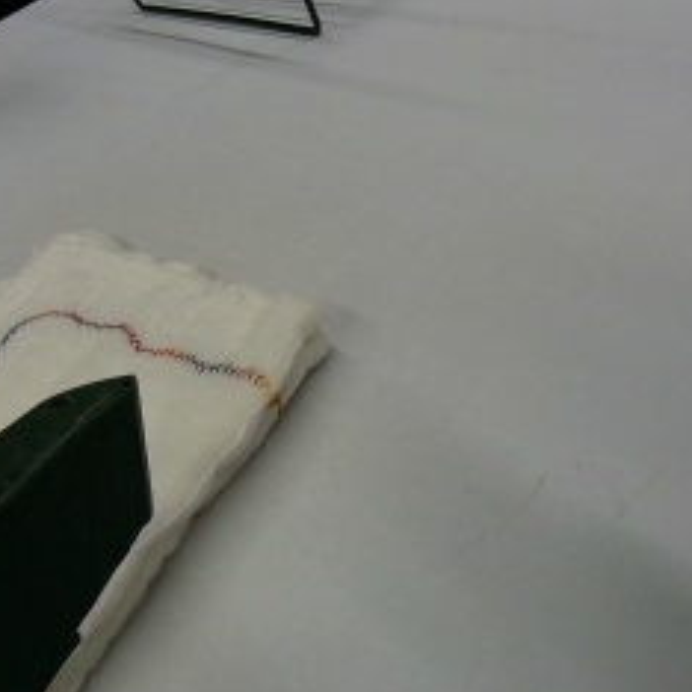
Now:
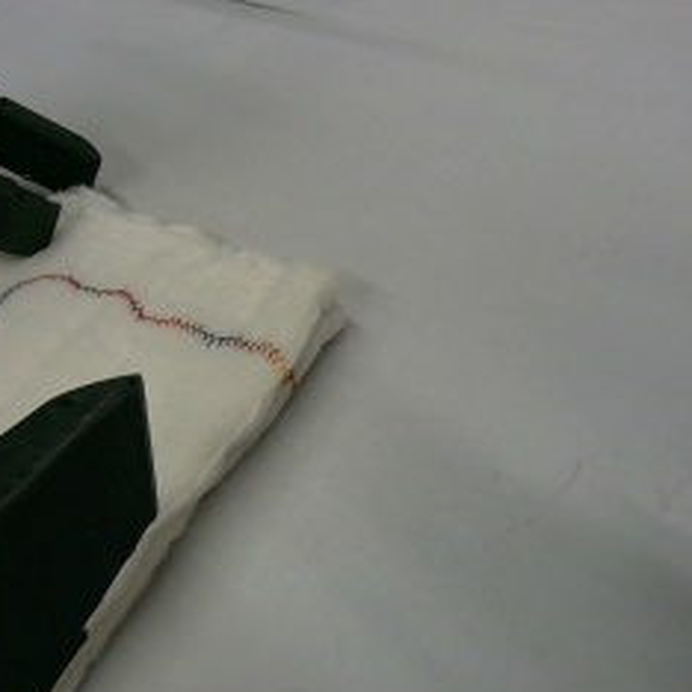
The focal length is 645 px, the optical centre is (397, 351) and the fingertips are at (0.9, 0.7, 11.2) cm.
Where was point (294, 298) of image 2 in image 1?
[279, 327]
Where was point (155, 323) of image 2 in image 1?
[151, 354]
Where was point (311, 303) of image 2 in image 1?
[295, 331]
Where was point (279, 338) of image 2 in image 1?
[264, 365]
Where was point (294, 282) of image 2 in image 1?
[279, 312]
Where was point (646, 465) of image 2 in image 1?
[607, 475]
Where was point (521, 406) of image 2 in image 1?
[493, 423]
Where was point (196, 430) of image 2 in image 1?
[188, 451]
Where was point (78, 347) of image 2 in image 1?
[80, 378]
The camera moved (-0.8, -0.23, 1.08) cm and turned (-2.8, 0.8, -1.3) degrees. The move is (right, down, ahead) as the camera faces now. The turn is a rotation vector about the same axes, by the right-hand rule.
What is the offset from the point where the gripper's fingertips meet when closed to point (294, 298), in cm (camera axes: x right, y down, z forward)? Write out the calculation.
Same point in image 1: (279, 327)
Lens distortion: small
Corrected for the turn = (279, 327) rotated by (2.8, -0.8, 1.3) degrees = (270, 292)
Shift in x = 270 - 294 = -24 px
Pixels from centre = 270 - 397 = -127 px
Depth = (focal length * move right - pixels from centre * move ahead) / shift = (645 * (-0.8) - (-127) * 1.08) / (-24) = (-516 - (-137.16)) / (-24) = -378.84 / (-24) = 15.8 cm
Right of the camera = (x - centre x) * depth / focal length = (294 - 397) * 15.8 / 645 = -2.5 cm
Down from the camera = (y - centre y) * depth / focal length = (298 - 351) * 15.8 / 645 = -1.3 cm
From the fingertips = (right, down, depth) - fingertips = (-2.5, -1.3, 15.8) - (0.9, 0.7, 11.2) = (-3.4, -2.0, 4.6) cm
Between the fingers? no
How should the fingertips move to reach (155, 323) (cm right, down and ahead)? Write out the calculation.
Same point in image 1: (151, 354)
Lens distortion: small
Corrected for the turn = (151, 354) rotated by (2.8, -0.8, 1.3) degrees = (141, 317)
Shift in x = 141 - 155 = -14 px
Pixels from centre = 141 - 397 = -256 px
Depth = (focal length * move right - pixels from centre * move ahead) / shift = (645 * (-0.8) - (-256) * 1.08) / (-14) = (-516 - (-276.48)) / (-14) = -239.52 / (-14) = 17.1 cm
Right of the camera = (x - centre x) * depth / focal length = (155 - 397) * 17.1 / 645 = -6.4 cm
Down from the camera = (y - centre y) * depth / focal length = (323 - 351) * 17.1 / 645 = -0.7 cm
From the fingertips = (right, down, depth) - fingertips = (-6.4, -0.7, 17.1) - (0.9, 0.7, 11.2) = (-7.3, -1.4, 5.9) cm
Between the fingers? no
